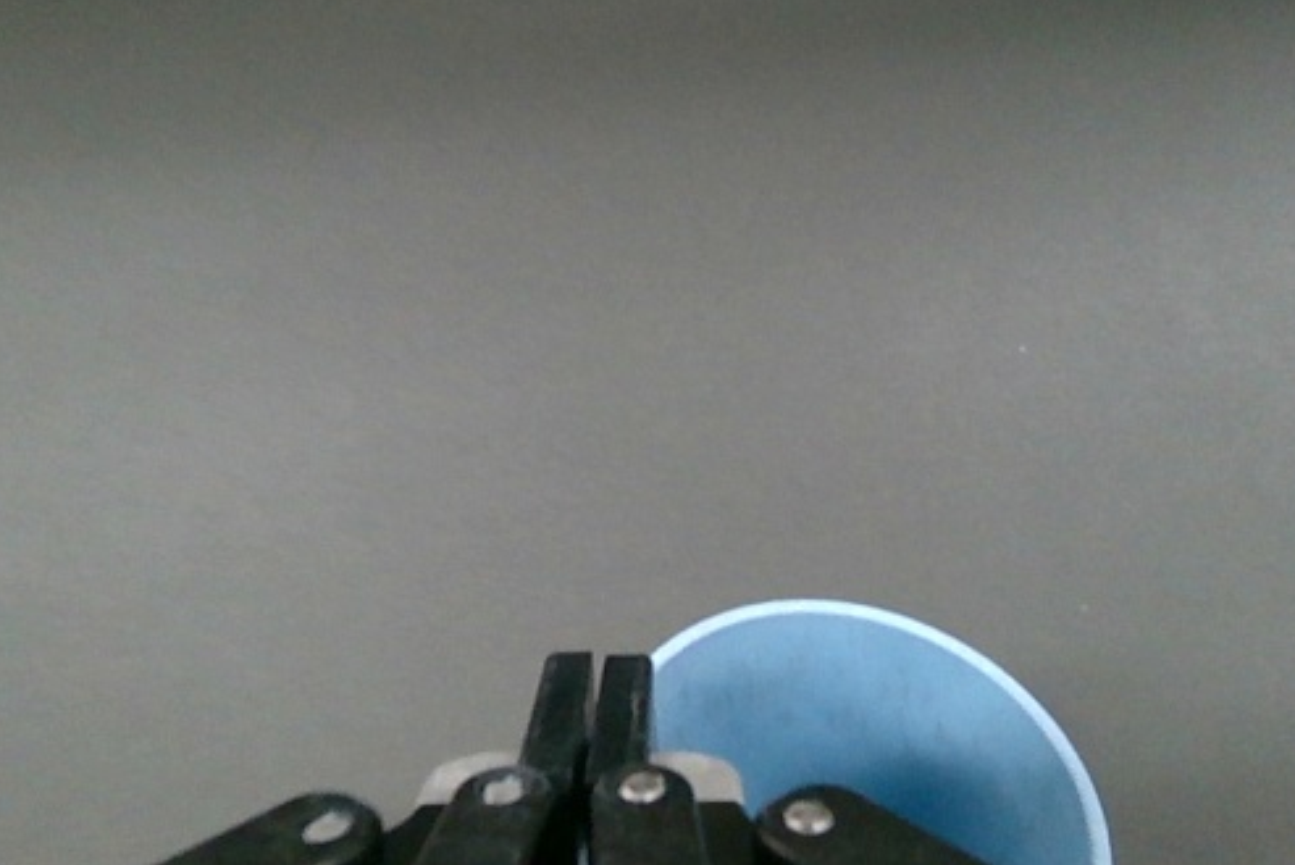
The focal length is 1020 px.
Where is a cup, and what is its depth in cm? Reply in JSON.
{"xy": [857, 698], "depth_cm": 17.4}
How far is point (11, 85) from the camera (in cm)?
36.5
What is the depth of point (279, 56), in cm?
36.9
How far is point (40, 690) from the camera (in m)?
0.32
